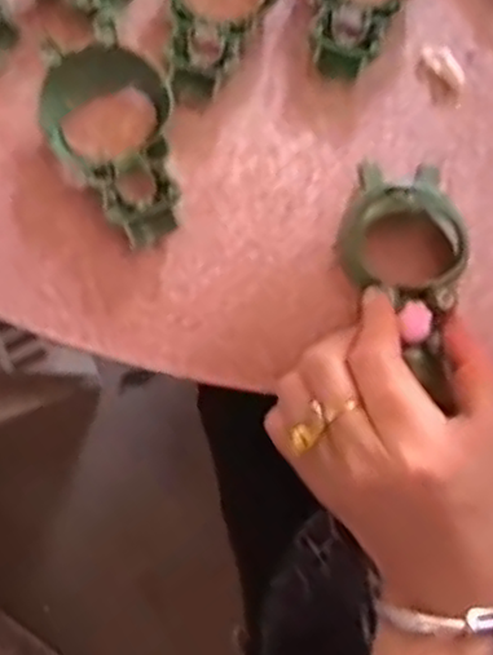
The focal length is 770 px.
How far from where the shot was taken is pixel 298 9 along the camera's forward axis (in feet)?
1.239

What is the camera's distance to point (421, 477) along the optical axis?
0.973 ft

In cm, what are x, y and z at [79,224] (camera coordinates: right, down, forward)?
(-8.0, -5.0, 36.0)

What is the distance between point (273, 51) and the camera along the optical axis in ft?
1.213

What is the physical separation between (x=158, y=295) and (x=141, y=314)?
12 mm

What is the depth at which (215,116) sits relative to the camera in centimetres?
36.6

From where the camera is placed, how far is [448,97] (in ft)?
1.235

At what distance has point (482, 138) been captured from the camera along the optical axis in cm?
37.6

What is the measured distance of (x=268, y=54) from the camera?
1.212 ft

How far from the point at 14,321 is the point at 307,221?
0.473 ft

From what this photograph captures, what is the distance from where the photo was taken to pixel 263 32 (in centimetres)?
37.0

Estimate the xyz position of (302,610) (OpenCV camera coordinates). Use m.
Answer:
(0.032, 0.163, 0.475)

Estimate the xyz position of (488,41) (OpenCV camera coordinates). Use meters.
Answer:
(0.123, -0.147, 0.383)

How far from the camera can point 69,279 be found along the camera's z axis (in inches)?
14.02

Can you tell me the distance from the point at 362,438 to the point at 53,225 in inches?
6.77

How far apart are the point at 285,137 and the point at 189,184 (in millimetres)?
52

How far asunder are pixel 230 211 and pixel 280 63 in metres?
0.079

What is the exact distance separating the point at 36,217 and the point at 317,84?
0.152 m
